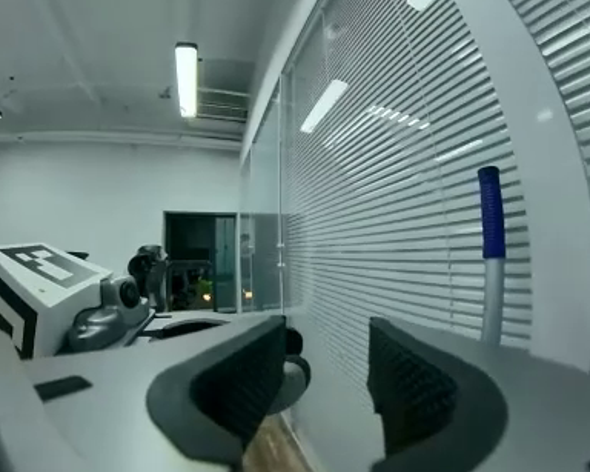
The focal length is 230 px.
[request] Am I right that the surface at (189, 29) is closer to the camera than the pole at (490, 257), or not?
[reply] No.
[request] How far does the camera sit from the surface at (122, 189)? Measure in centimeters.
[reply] Approx. 325 cm.
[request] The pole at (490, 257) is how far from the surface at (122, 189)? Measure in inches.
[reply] Approx. 170 in.
